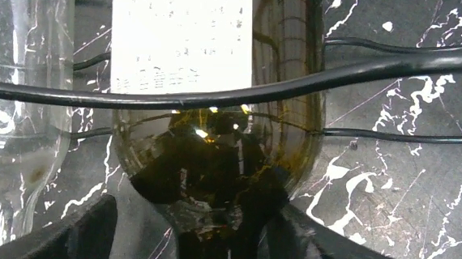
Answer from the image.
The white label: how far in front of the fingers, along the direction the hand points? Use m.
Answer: 0.011
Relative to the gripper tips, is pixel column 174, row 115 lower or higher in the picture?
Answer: Higher.
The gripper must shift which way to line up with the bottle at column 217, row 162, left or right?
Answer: right
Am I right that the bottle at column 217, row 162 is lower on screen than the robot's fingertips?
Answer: No.
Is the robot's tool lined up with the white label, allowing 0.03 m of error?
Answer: No.
